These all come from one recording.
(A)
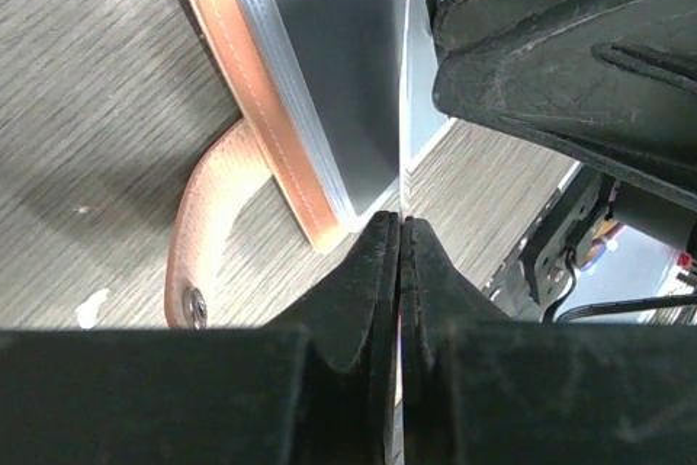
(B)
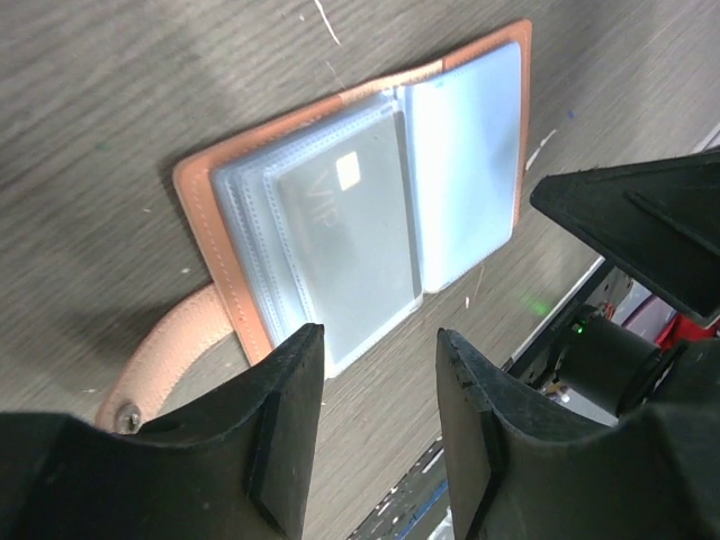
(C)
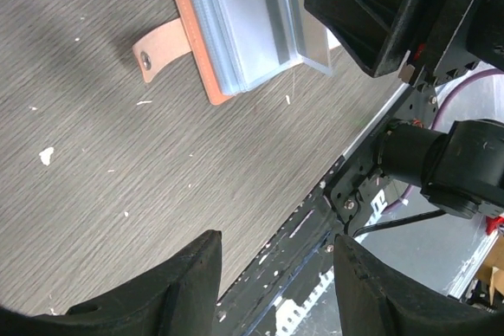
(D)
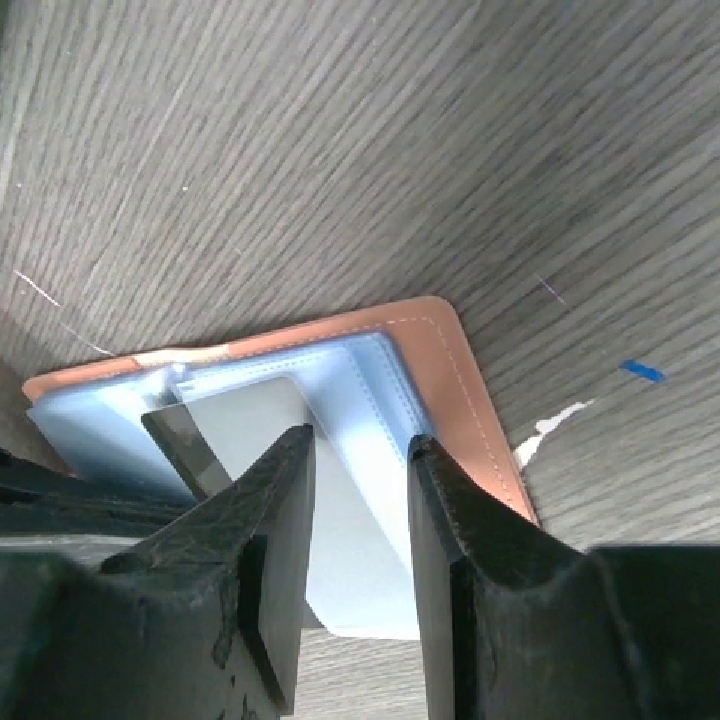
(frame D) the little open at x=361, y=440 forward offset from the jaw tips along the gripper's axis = 0.8 centimeters.
